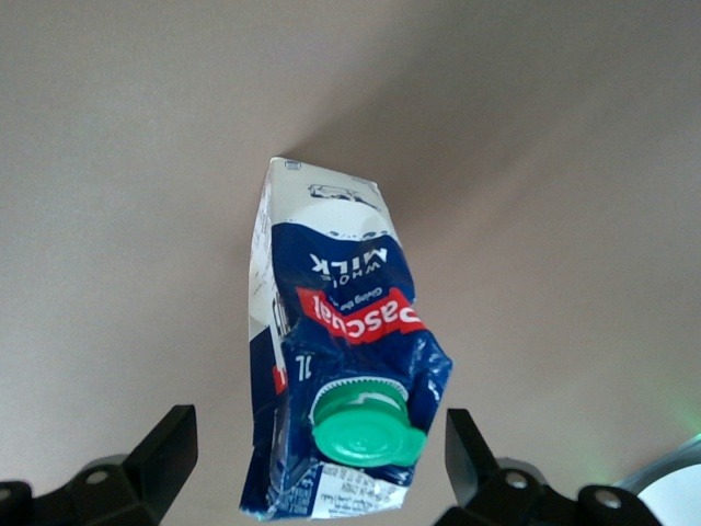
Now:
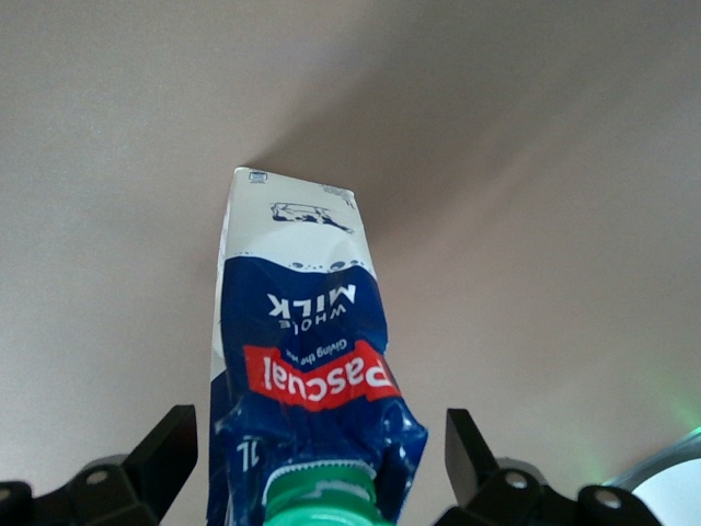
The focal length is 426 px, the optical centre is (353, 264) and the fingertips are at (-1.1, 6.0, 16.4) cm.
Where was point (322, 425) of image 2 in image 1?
[362, 354]
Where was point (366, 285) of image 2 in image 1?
[395, 251]
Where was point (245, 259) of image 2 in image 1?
[290, 225]
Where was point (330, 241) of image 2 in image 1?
[362, 215]
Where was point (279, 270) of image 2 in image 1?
[319, 236]
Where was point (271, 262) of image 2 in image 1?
[311, 229]
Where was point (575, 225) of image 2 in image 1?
[580, 224]
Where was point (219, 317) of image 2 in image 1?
[267, 273]
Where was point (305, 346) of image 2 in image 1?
[343, 296]
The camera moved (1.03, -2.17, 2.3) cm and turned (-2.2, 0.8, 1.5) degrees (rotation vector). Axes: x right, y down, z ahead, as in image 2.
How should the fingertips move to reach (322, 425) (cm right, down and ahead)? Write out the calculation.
Match in image 1: (362, 354)
Lens distortion: small
With the camera's turn undone = (362, 354) rotated by (2.2, -0.8, -1.5) degrees = (358, 337)
Shift in y = 337 - 425 = -88 px
Pixels from centre = 337 - 264 = 73 px
Depth = (focal length * move down - pixels from centre * move ahead) / shift = (426 * (-2.17) - 73 * 2.3) / (-88) = (-924.42 - 167.9) / (-88) = -1092.32 / (-88) = 12.4 cm
Right of the camera = (x - centre x) * depth / focal length = (322 - 353) * 12.4 / 426 = -0.9 cm
Down from the camera = (y - centre y) * depth / focal length = (425 - 264) * 12.4 / 426 = 4.7 cm
From the fingertips = (right, down, depth) - fingertips = (-0.9, 4.7, 12.4) - (-1.1, 6.0, 16.4) = (0.2, -1.3, -4.0) cm
Would the fingertips close on that exact spot? maybe
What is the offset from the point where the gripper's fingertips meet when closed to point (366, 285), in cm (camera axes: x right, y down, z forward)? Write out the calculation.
Match in image 1: (395, 251)
Lens distortion: small
With the camera's turn undone = (395, 251) rotated by (2.2, -0.8, -1.5) degrees = (389, 234)
Shift in y = 234 - 285 = -51 px
Pixels from centre = 234 - 264 = -30 px
Depth = (focal length * move down - pixels from centre * move ahead) / shift = (426 * (-2.17) - (-30) * 2.3) / (-51) = (-924.42 - (-69)) / (-51) = -855.42 / (-51) = 16.8 cm
Right of the camera = (x - centre x) * depth / focal length = (366 - 353) * 16.8 / 426 = 0.5 cm
Down from the camera = (y - centre y) * depth / focal length = (285 - 264) * 16.8 / 426 = 0.8 cm
From the fingertips = (right, down, depth) - fingertips = (0.5, 0.8, 16.8) - (-1.1, 6.0, 16.4) = (1.6, -5.2, 0.4) cm
Would the fingertips close on that exact spot? no
